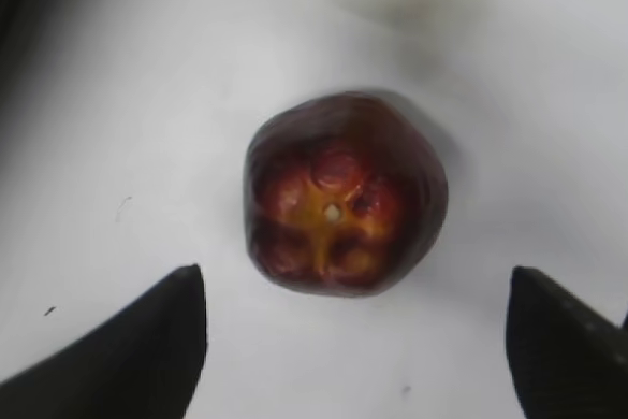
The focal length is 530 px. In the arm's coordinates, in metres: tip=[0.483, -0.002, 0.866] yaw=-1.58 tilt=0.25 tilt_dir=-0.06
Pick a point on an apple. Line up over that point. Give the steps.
Apple: at (342, 191)
Spot straight below the gripper: (351, 273)
Error right in the image ≈ -0.002 m
Error up in the image ≈ 0.022 m
Image right, in the arm's axes = (cos(yaw), sin(yaw)) = (cos(-1.58), sin(-1.58)) = (-0.009, -1.000)
Image up, in the arm's axes = (-sin(yaw), cos(yaw)) = (1.000, -0.009)
Move = error right × image right + error up × image up = -0.002 × (-0.009, -1.000) + 0.022 × (1.000, -0.009) = (0.022, 0.002) m
Goal = tip + move = (0.483, -0.002) + (0.022, 0.002) = (0.505, 0.000) m
Length of the move = √(0.022² + 0.002²) = 0.022 m
Lined up already (within 0.02 m)? 0.022 ≥ 0.02, so no
